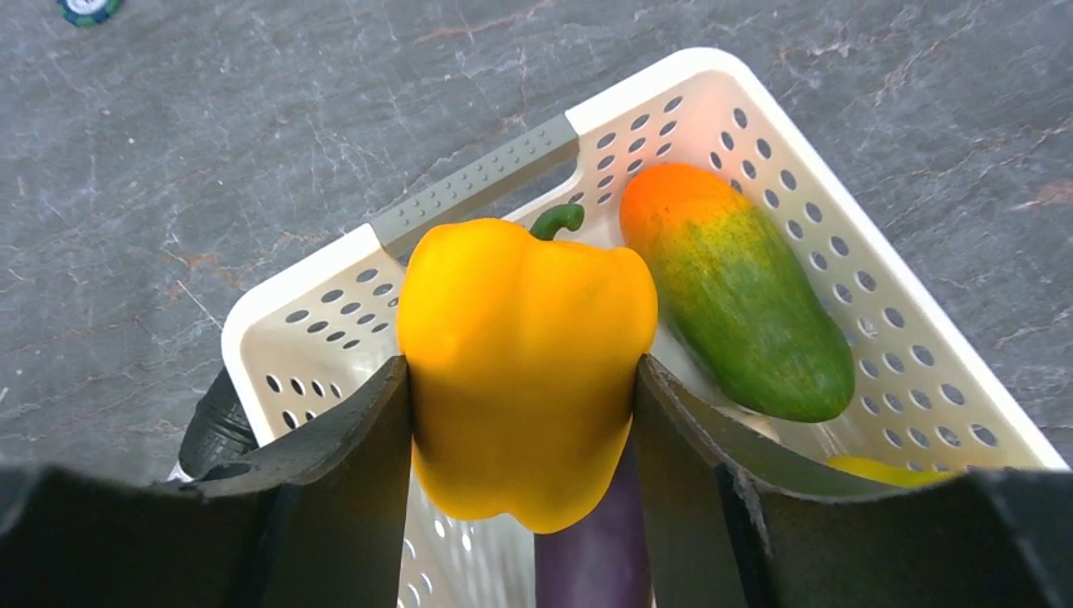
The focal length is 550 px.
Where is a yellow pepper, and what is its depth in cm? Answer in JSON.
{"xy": [527, 319], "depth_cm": 13.1}
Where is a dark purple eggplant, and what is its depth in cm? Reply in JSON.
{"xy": [594, 575], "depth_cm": 18.7}
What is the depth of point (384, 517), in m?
0.100
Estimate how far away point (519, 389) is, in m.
0.132
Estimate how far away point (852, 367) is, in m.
0.192
